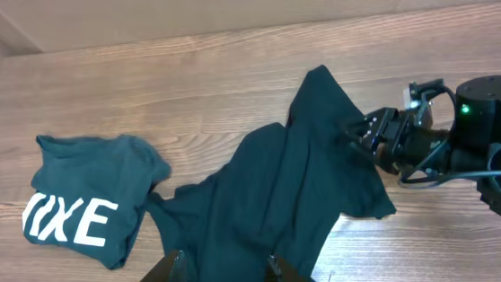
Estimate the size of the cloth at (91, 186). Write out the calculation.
True span ≈ 21.1 cm
Endpoints: (71, 248), (108, 139)
Span in pixels = √((108 - 71)² + (248 - 139)²) = 115 px
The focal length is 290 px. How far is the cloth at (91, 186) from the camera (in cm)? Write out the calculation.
Distance from the camera = focal length × true span / span in pixels = 290 × 21.1 / 115 = 53.2 cm
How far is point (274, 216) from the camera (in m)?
0.507
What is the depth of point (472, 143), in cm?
33.7
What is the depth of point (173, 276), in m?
0.081
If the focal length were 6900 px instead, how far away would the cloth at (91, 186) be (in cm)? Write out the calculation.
Distance from the camera = focal length × true span / span in pixels = 6900 × 21.1 / 115 = 1266.0 cm
